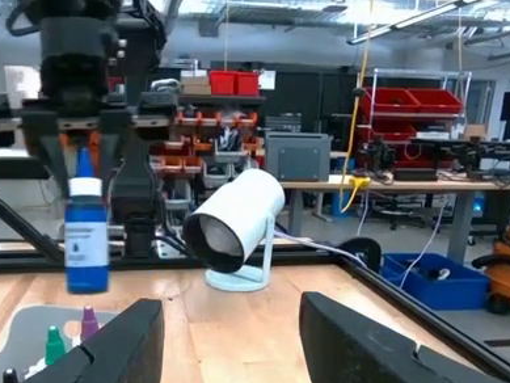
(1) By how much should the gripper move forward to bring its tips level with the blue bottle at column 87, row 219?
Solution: 214 mm
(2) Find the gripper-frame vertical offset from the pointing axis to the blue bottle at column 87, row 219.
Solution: Down 48 mm
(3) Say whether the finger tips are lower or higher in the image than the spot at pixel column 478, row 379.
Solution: Higher
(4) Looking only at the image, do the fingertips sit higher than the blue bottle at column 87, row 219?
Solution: No
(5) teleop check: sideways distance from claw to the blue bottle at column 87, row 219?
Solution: Left 92 mm
